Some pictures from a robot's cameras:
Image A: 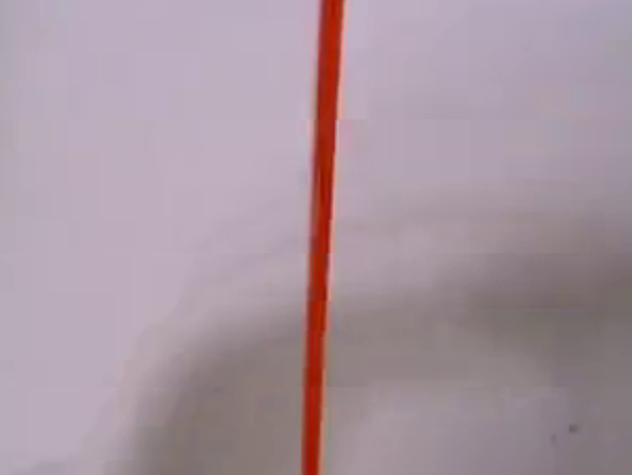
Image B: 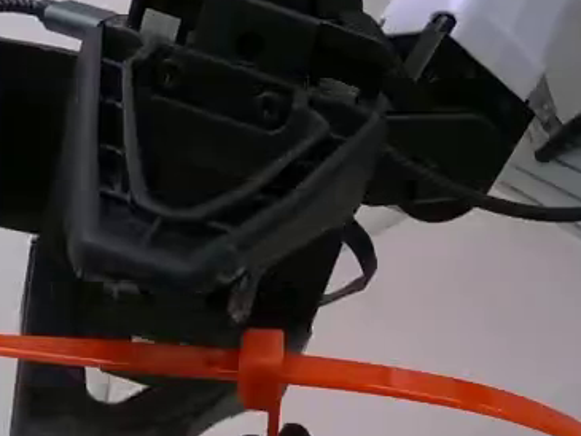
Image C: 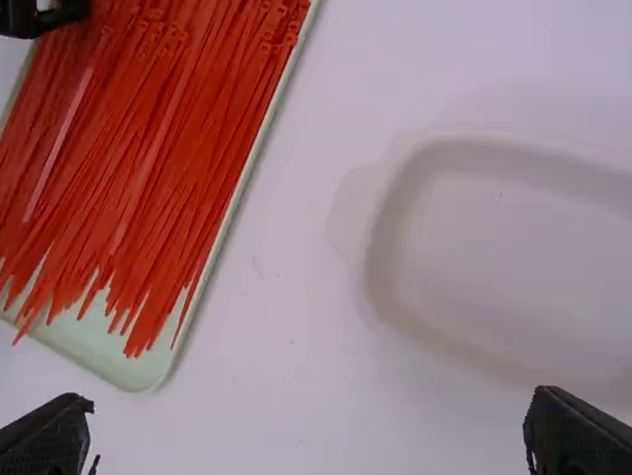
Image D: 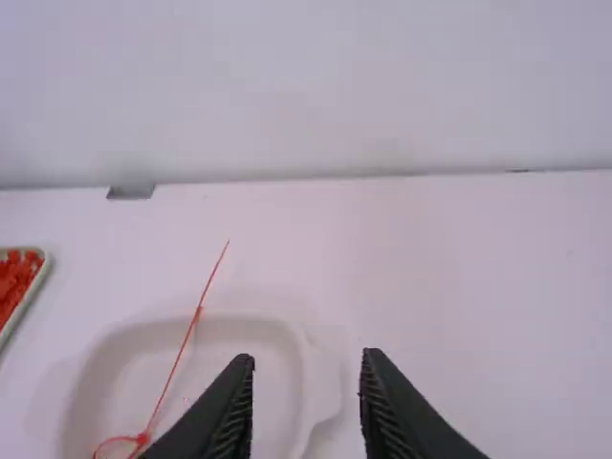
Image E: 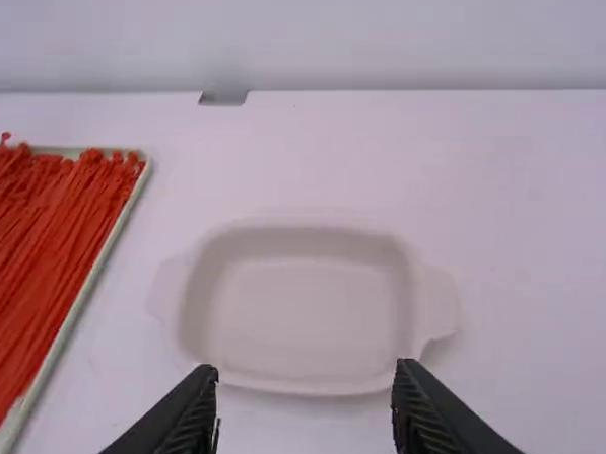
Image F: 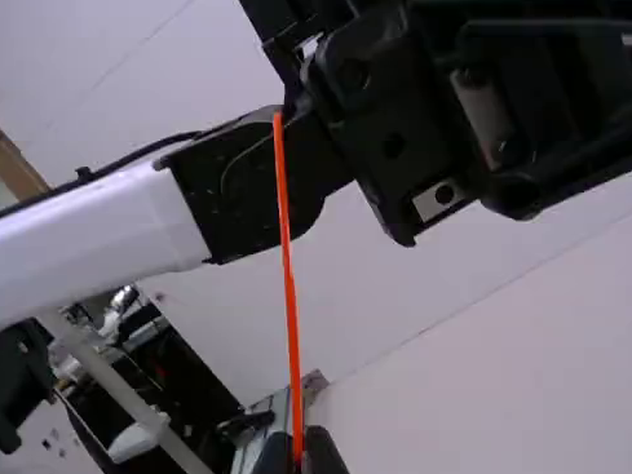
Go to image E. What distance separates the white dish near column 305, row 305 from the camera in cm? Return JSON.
{"result_cm": 34.0}
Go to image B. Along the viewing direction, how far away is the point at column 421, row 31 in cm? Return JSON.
{"result_cm": 25.5}
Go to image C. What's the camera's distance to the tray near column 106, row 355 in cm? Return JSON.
{"result_cm": 36.6}
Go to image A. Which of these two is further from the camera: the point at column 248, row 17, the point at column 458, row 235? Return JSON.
{"result": "point at column 248, row 17"}
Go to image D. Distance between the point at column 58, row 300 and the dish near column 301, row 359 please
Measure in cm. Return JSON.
{"result_cm": 27.9}
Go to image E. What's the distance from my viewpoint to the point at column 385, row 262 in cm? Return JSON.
{"result_cm": 34.5}
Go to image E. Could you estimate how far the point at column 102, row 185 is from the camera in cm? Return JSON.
{"result_cm": 44.2}
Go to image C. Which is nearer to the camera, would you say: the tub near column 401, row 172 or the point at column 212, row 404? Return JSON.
{"result": "tub near column 401, row 172"}
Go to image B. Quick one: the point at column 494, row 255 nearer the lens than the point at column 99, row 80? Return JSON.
{"result": false}
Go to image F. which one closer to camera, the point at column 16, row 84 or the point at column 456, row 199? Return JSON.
{"result": "point at column 456, row 199"}
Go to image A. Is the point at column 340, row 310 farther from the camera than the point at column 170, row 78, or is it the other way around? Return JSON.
{"result": "point at column 170, row 78"}
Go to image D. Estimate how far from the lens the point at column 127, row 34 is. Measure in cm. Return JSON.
{"result_cm": 42.4}
